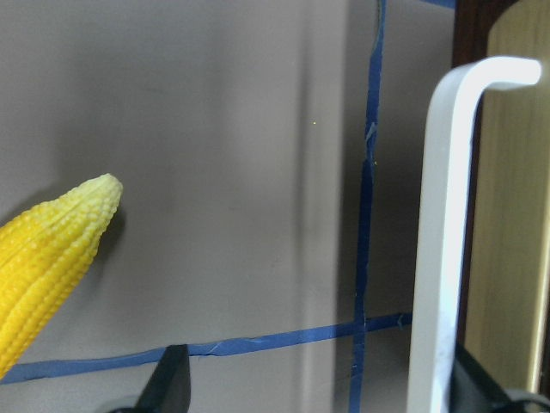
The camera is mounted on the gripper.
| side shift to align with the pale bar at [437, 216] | right by 1.5 inches |
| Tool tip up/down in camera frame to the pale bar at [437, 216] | up |
